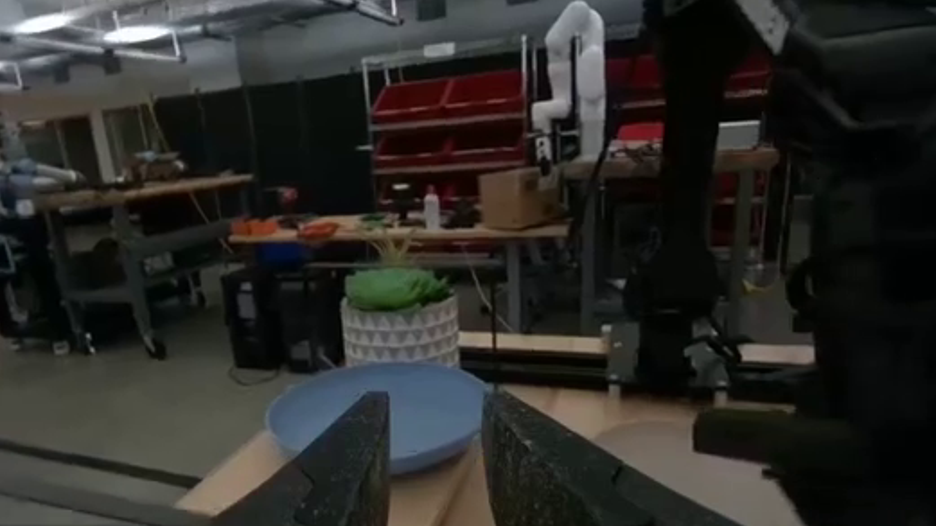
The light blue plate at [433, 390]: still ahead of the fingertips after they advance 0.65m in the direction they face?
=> no
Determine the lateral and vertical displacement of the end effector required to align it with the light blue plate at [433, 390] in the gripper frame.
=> right by 0.027m and down by 0.191m
